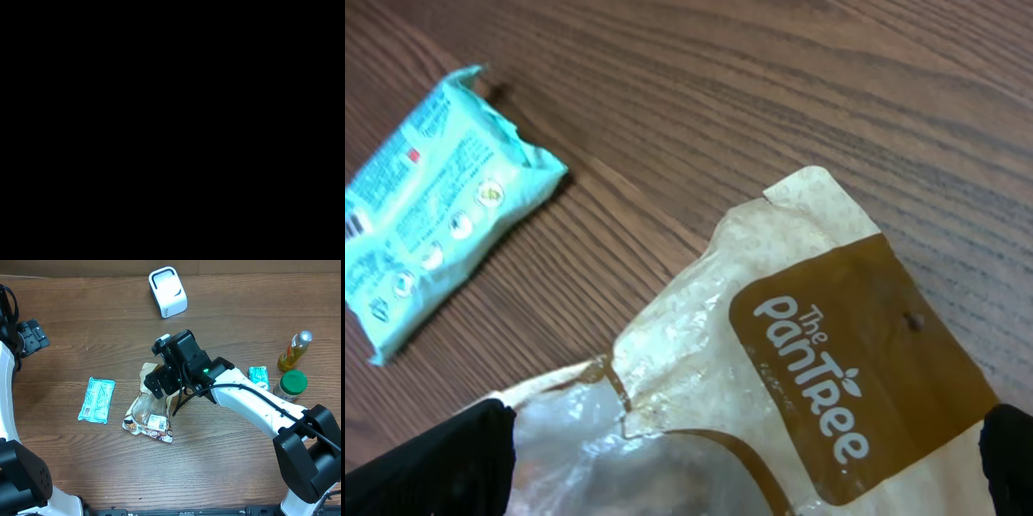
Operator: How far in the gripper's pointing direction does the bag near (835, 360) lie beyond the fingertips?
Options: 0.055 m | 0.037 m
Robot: 0.037 m
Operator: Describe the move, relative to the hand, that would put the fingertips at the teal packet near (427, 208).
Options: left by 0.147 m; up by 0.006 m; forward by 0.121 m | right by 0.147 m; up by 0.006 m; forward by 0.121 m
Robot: left by 0.147 m; up by 0.006 m; forward by 0.121 m
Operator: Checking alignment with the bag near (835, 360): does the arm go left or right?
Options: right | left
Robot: right
